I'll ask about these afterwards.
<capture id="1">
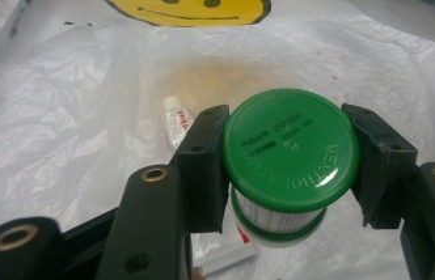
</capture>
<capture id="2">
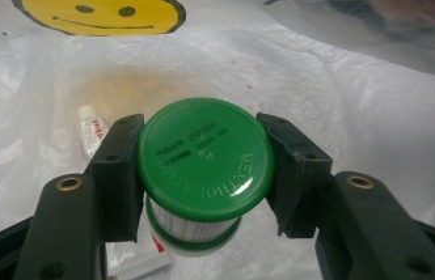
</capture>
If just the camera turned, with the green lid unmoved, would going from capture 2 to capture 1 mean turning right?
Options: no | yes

no

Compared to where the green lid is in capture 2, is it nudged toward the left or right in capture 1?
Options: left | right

right

